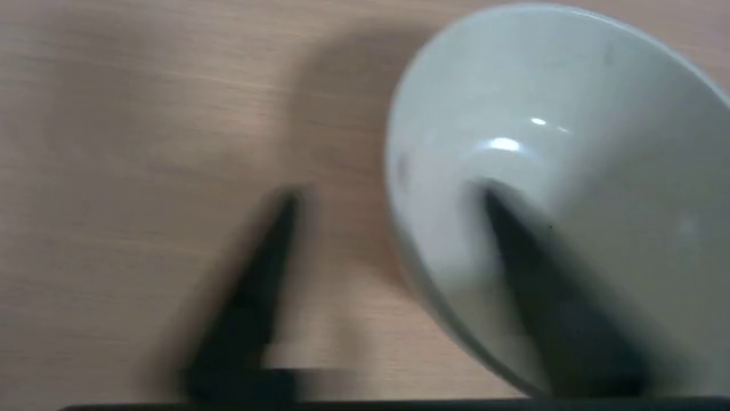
Measured point to point, the deep bowl at pixel (570, 148) and the surface at (462, 160) are 2.2 inches apart.
The range from the camera to the deep bowl at pixel (570, 148) is 7.3 inches.
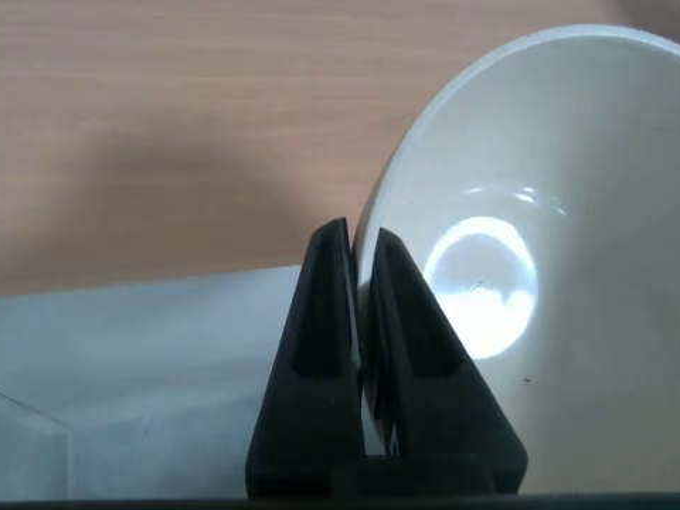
Measured point to point, the surface at (145, 51) and the bowl at pixel (607, 255) are 11.5 inches apart.
The range from the camera to the surface at (363, 149) is 12.5 inches.
